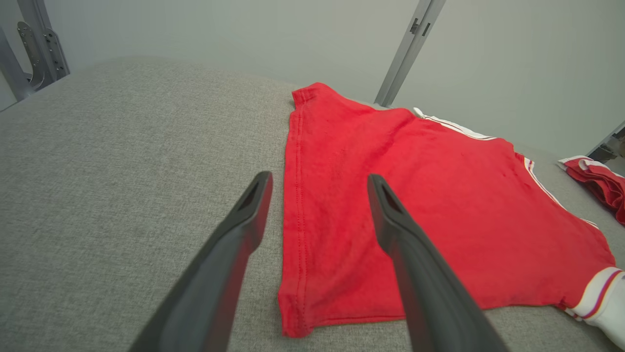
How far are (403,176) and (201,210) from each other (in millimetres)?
213

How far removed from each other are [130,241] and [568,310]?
382mm

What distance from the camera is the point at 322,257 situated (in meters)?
0.18

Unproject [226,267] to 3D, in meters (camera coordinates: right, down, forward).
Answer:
(-0.024, 0.028, 0.067)

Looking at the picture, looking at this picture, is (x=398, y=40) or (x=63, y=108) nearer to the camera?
(x=63, y=108)

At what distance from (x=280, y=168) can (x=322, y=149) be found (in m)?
0.06

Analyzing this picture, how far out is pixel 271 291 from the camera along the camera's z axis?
0.16 m

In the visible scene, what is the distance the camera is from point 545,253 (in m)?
0.24

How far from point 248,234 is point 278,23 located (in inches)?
26.36

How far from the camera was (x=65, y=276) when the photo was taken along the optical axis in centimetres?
13.6

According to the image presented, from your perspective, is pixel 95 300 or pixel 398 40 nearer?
pixel 95 300

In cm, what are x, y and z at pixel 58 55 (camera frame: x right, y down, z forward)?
(-71.3, -31.9, 62.2)

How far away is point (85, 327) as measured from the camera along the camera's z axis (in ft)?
0.41

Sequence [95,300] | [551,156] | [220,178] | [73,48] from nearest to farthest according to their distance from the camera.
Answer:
[95,300], [220,178], [551,156], [73,48]

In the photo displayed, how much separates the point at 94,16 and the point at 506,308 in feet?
3.20

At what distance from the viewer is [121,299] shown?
0.14m

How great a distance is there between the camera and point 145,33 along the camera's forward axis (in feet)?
2.01

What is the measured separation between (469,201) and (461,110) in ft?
2.20

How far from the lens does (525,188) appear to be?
0.33 m

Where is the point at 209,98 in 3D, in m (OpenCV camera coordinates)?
(-0.133, -0.092, 0.307)

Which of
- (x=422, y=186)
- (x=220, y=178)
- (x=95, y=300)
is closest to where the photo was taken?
(x=95, y=300)

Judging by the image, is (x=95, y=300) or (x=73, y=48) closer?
(x=95, y=300)

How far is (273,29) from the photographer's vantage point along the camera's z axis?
621 millimetres
